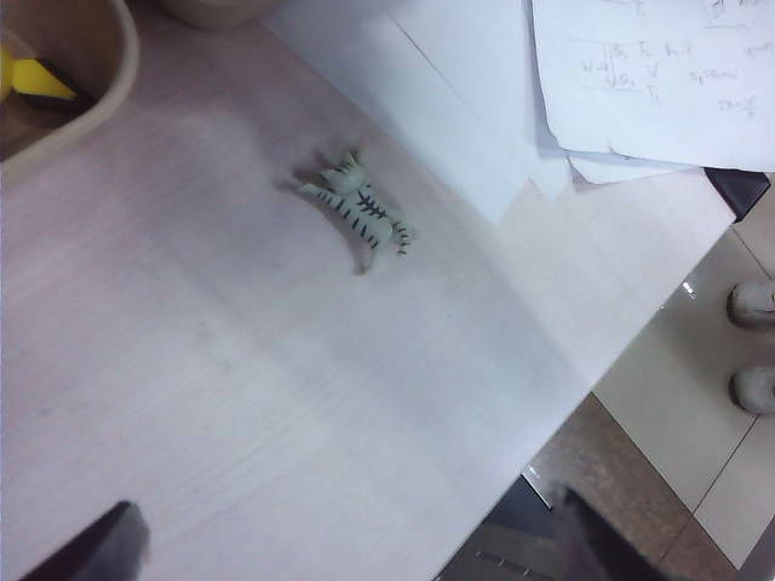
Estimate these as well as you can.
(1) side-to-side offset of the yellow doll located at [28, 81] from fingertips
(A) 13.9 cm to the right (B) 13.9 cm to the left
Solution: B
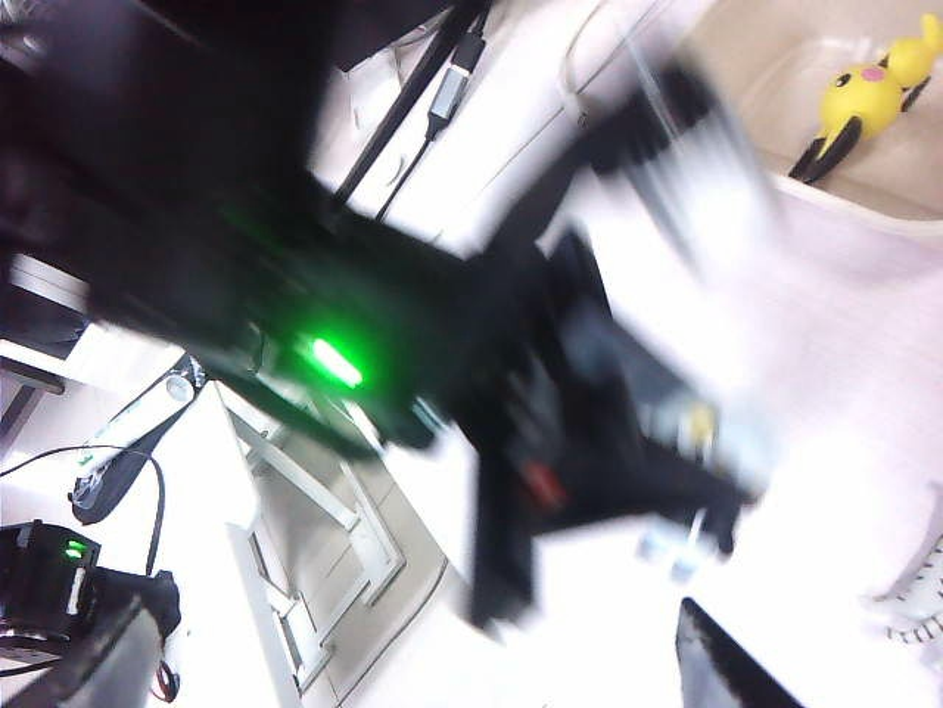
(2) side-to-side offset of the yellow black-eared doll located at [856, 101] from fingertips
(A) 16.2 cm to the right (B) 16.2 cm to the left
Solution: A
